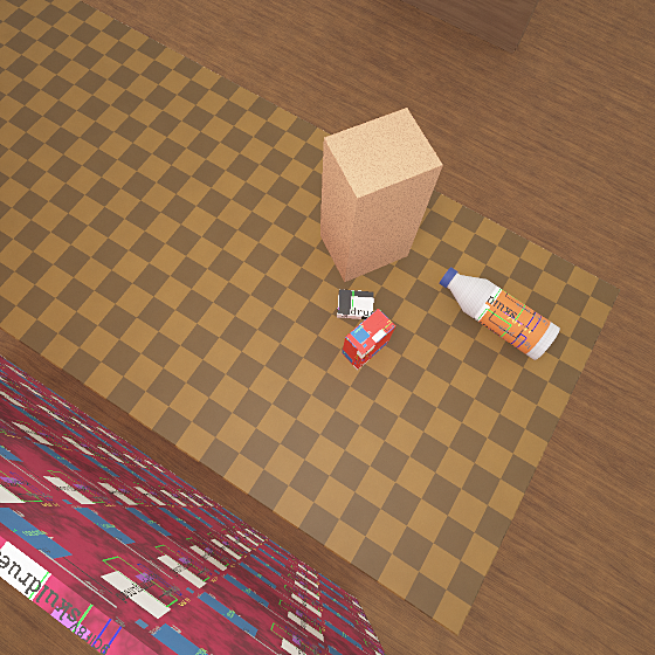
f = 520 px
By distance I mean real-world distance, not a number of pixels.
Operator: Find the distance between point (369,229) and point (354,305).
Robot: ~141 mm
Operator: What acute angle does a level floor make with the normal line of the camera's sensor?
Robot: ~71°
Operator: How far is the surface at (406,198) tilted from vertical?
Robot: ~0°
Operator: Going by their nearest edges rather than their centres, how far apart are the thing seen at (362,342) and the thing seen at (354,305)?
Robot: ~12 mm
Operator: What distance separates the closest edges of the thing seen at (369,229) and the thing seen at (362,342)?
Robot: ~83 mm
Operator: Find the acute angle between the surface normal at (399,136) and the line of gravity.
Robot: ~0°
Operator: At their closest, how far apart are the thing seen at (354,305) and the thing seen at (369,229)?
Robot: ~17 mm
